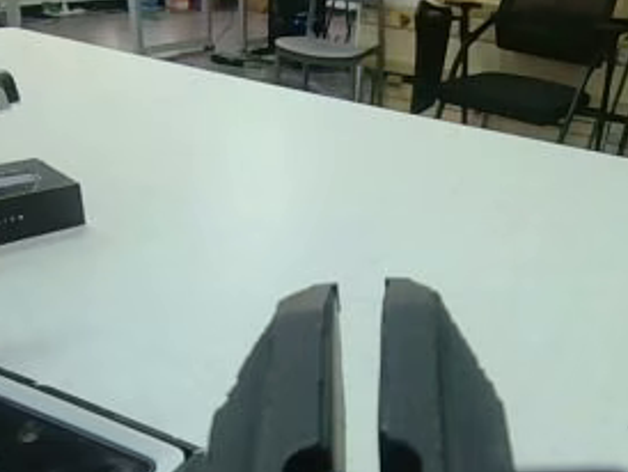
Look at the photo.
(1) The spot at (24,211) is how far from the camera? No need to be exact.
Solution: The depth is 40 cm.
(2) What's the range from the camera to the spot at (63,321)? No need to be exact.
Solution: About 32 cm from the camera.
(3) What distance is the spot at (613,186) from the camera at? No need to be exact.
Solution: Maybe 58 cm.
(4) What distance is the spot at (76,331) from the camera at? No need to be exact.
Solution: I'd estimate 31 cm.
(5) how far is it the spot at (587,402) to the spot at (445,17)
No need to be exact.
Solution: approx 237 cm
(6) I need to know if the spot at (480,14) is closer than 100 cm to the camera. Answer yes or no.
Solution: no
